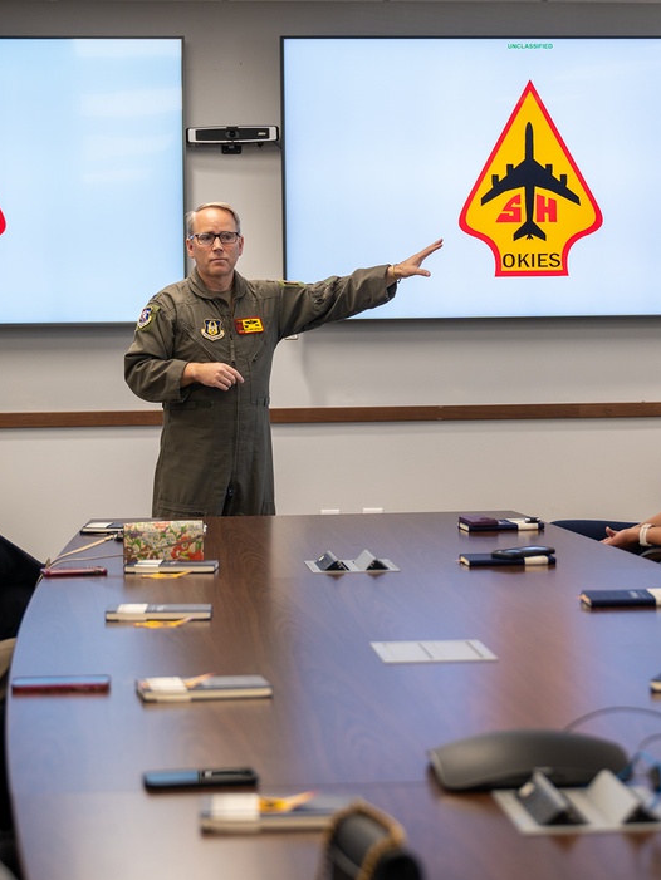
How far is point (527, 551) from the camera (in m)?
3.115
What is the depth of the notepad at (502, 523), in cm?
379.9
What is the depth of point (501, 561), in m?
3.107
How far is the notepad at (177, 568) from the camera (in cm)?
310.2
